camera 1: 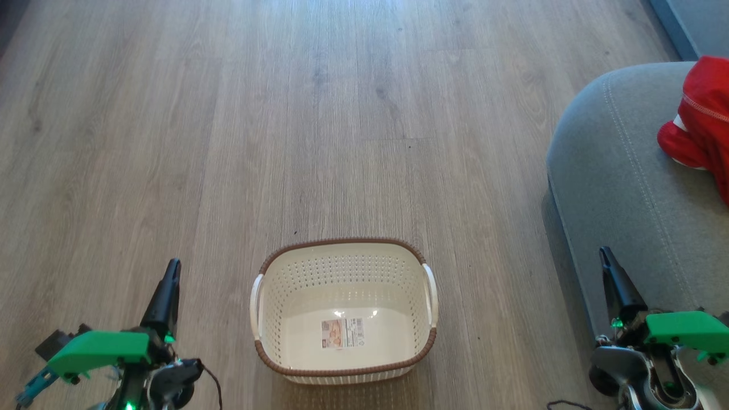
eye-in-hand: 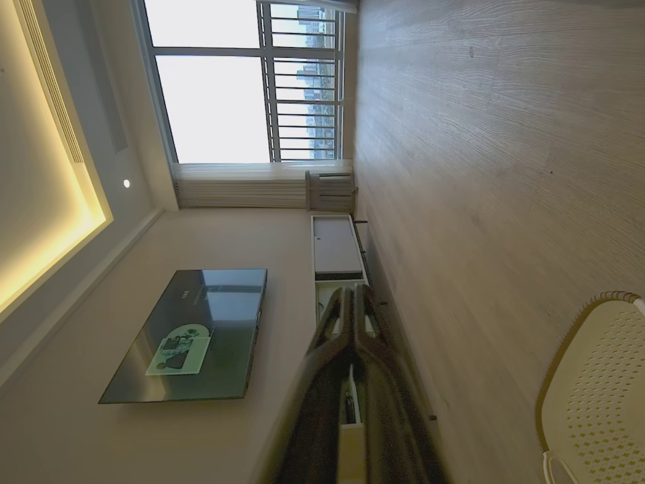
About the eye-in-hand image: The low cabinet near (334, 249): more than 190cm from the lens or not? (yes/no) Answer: Yes.
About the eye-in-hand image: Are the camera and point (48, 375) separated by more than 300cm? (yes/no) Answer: No.
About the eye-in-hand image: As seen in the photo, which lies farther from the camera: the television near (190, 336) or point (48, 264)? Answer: Point (48, 264).
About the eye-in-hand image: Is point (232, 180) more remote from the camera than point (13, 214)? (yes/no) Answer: Yes.
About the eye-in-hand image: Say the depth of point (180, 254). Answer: 314cm.
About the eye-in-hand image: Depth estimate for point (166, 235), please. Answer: 348cm.
